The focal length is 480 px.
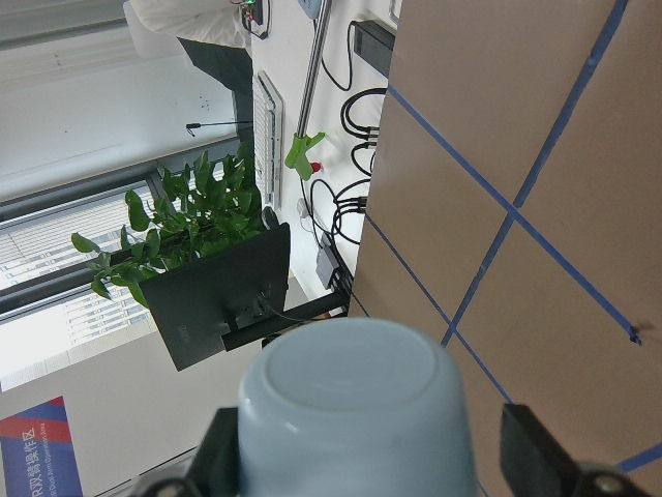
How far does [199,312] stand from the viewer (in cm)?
106.2

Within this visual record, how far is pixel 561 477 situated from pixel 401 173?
567mm

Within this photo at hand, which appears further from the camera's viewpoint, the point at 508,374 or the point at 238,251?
the point at 238,251

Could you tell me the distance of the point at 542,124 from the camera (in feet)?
1.379

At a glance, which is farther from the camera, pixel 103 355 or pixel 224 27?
pixel 103 355

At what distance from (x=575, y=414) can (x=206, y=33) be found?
54.81 inches

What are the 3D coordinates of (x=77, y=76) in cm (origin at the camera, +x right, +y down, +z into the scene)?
(-168.5, -113.4, 315.4)

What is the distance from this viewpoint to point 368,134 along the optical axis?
0.770 m

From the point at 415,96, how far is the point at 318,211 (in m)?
0.662

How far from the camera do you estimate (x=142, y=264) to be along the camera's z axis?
2.862 metres

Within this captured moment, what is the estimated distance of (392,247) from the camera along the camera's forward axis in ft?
2.489

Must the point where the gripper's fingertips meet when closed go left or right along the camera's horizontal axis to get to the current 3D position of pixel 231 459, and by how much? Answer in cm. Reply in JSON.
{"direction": "left", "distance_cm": 4.0}

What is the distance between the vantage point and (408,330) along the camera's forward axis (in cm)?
14.1

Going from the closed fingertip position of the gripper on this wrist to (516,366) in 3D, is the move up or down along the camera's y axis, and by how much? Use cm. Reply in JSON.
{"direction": "down", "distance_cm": 8.3}

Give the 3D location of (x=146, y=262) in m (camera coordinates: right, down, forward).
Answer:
(-1.108, 0.082, 2.854)

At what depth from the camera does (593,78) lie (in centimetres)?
36.3

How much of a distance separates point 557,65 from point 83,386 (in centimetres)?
260.4

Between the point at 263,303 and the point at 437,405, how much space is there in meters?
1.091

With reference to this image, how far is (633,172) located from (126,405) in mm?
2474

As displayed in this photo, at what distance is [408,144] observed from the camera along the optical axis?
0.616 meters

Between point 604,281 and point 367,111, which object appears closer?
point 604,281

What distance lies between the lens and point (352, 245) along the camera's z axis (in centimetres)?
105.7

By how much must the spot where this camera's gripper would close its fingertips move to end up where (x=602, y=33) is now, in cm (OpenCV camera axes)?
(18.3, -21.3, 18.6)

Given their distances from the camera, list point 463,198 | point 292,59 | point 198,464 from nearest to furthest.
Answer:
1. point 198,464
2. point 463,198
3. point 292,59

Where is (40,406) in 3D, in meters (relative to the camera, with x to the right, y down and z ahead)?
(-1.420, 0.766, 2.326)

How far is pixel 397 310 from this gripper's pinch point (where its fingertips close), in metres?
0.667

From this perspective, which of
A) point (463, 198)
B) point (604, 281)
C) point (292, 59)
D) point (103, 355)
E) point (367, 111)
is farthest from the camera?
point (103, 355)
